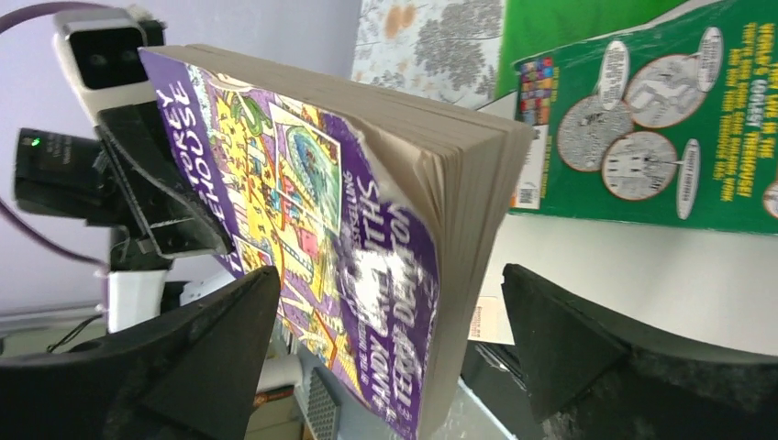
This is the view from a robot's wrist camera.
* **L/R of the book at (x=647, y=104) w.r.t. gripper:** right
* **the book at (x=647, y=104) depth from viewpoint:** 253 millimetres
